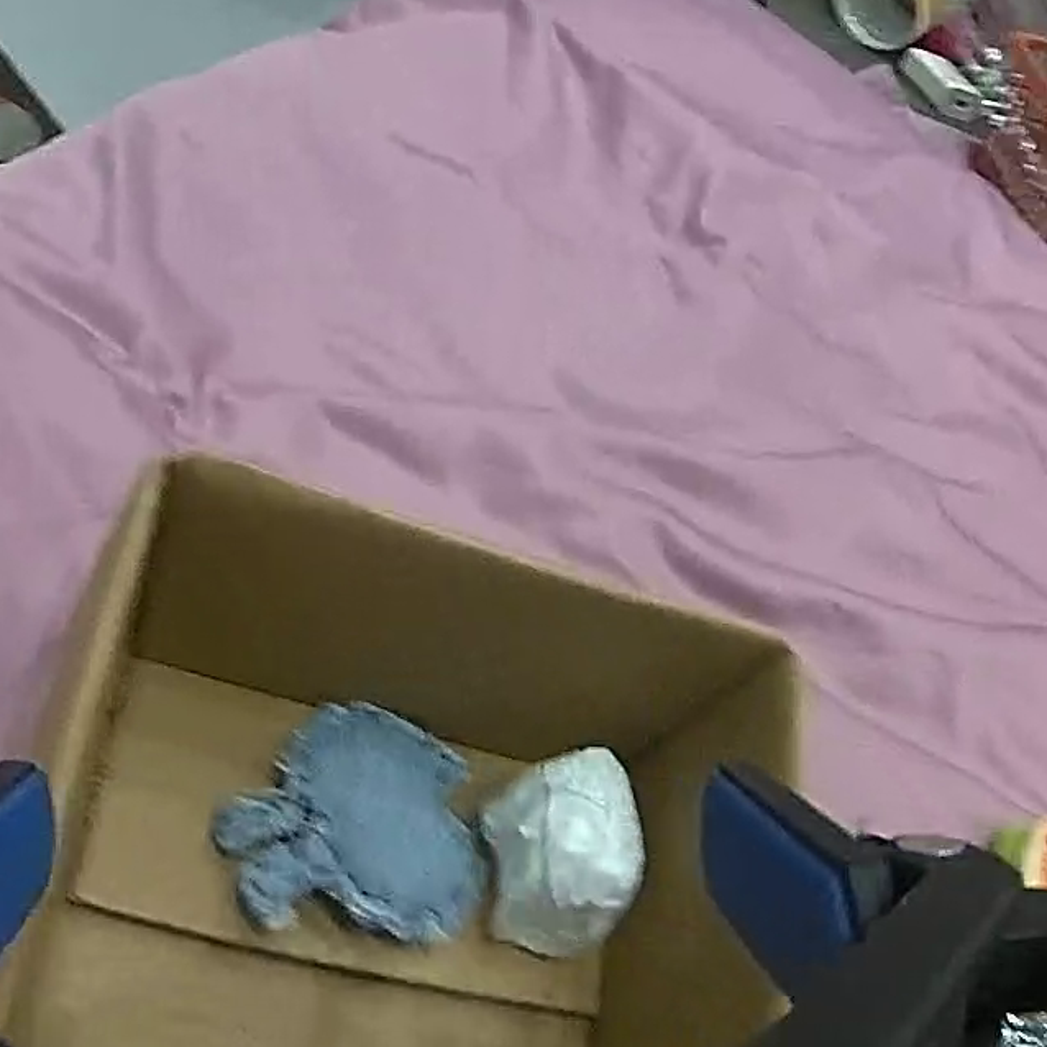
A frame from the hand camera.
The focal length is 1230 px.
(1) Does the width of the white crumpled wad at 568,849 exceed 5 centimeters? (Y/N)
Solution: N
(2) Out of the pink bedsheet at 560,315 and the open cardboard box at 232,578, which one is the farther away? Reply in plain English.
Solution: In this photo, of the pink bedsheet at 560,315 and the open cardboard box at 232,578, the more distant one is the pink bedsheet.
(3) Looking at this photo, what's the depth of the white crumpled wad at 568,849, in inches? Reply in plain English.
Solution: The camera is separated from the white crumpled wad at 568,849 by 11.1 inches.
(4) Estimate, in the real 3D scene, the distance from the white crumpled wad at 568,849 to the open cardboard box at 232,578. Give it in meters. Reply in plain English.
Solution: Going straight from the white crumpled wad at 568,849 to the open cardboard box at 232,578 covers 0.103 meters.
